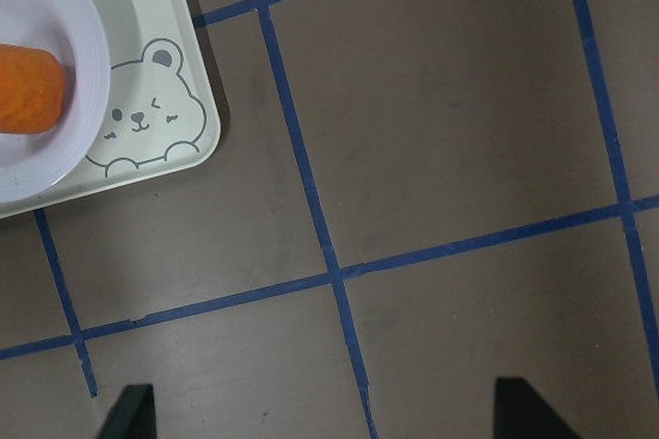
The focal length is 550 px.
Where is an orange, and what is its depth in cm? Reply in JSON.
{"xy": [16, 82], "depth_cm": 42.0}
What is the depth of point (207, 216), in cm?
47.7
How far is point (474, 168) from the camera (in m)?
0.45
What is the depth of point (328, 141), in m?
0.46
